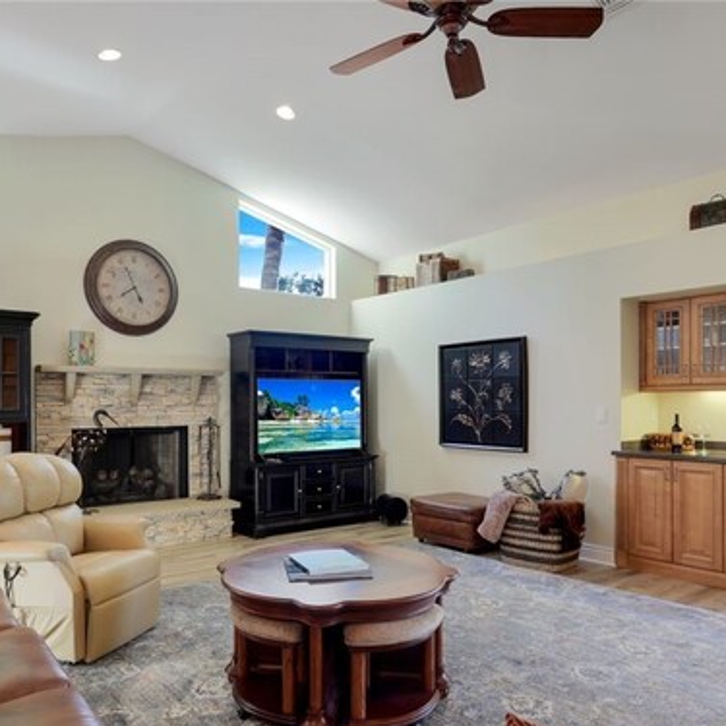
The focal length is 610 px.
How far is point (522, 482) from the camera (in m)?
5.32
